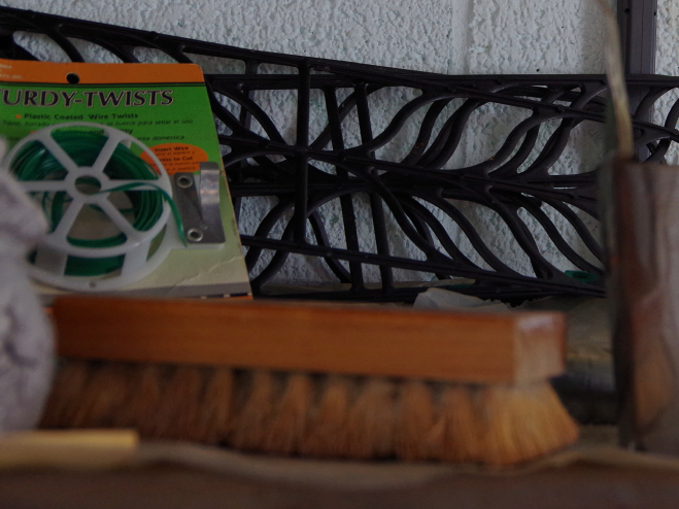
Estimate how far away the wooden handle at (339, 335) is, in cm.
66.6
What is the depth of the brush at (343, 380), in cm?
66.6
